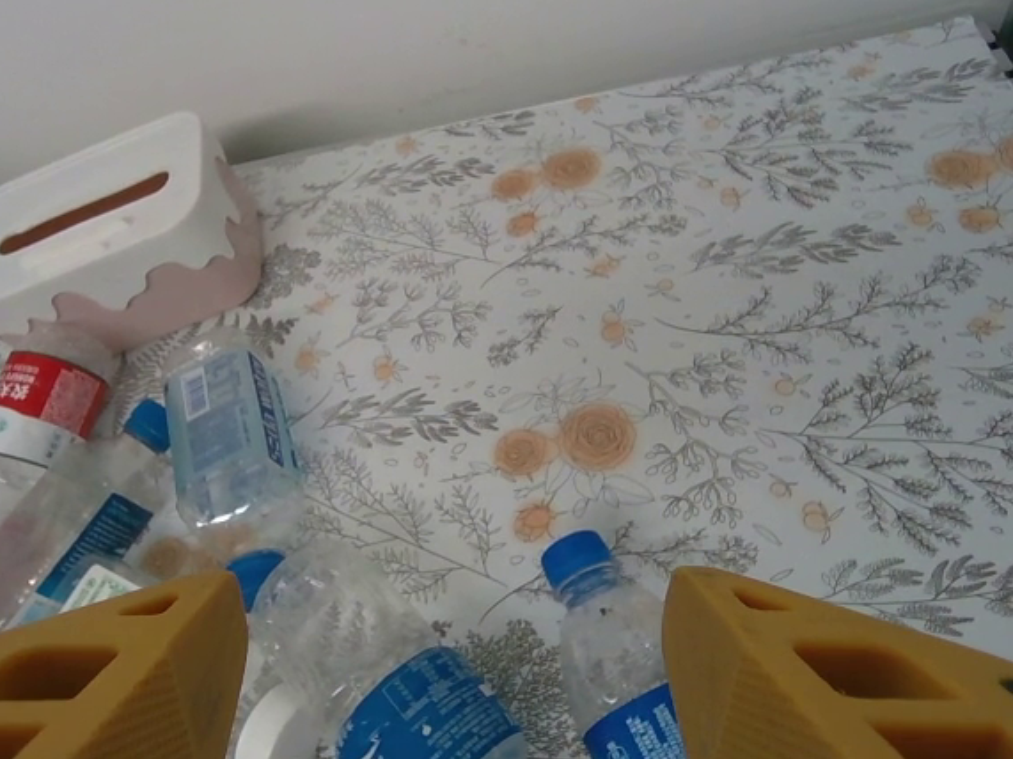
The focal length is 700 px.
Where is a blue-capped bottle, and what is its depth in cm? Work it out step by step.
Pixel: (400, 701)
Opposite edges: (315, 715), (430, 628)
Size in the image = √((430 − 315)² + (715 − 628)²) = 144 px
True size ≈ 5.7 cm
Depth = focal length × true size ÷ size in the image = 700 × 5.7 ÷ 144 = 27.7 cm
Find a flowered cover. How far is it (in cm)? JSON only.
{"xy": [691, 316], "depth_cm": 38.8}
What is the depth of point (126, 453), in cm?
42.3
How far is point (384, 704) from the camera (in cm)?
26.4
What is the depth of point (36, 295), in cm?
44.1
